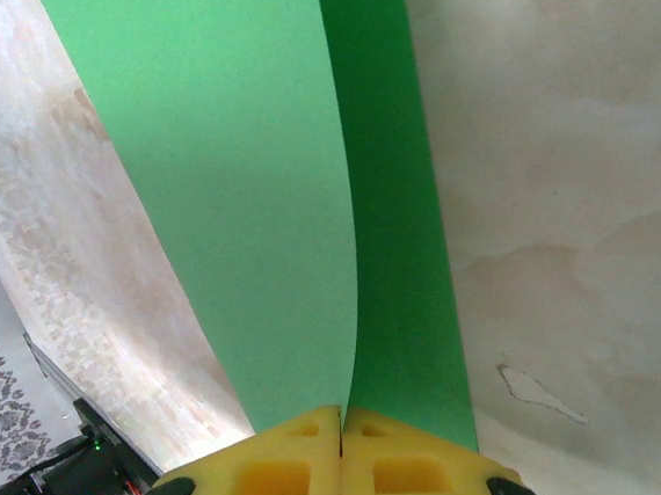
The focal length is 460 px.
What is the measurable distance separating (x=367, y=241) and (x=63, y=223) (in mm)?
231

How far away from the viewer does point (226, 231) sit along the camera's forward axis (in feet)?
0.429

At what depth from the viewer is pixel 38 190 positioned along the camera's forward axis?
271 millimetres

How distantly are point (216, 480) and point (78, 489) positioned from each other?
454 millimetres

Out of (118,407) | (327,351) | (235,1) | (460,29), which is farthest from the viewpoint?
(118,407)

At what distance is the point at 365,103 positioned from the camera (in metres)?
0.081

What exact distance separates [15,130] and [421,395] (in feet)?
0.863

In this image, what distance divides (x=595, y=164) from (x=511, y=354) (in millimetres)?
38

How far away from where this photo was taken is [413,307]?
0.311ft

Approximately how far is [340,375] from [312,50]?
82 millimetres

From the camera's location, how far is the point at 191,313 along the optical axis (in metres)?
0.182

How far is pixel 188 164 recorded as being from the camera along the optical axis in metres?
0.127

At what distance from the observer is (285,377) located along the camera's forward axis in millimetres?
146

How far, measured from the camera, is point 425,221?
0.275 ft

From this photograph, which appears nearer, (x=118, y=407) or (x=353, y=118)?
(x=353, y=118)

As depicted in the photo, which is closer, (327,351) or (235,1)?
(235,1)

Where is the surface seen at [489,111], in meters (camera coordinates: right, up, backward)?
(0.024, 0.020, -0.069)

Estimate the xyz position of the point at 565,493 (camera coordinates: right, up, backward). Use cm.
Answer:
(4.7, -4.9, -8.8)

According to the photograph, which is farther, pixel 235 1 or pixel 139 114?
pixel 139 114

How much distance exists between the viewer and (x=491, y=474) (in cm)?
6.3

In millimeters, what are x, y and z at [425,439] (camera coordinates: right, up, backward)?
(16, -32, -74)

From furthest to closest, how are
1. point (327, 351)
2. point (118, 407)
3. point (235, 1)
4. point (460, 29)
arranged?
point (118, 407)
point (327, 351)
point (235, 1)
point (460, 29)

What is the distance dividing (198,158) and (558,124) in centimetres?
9.0
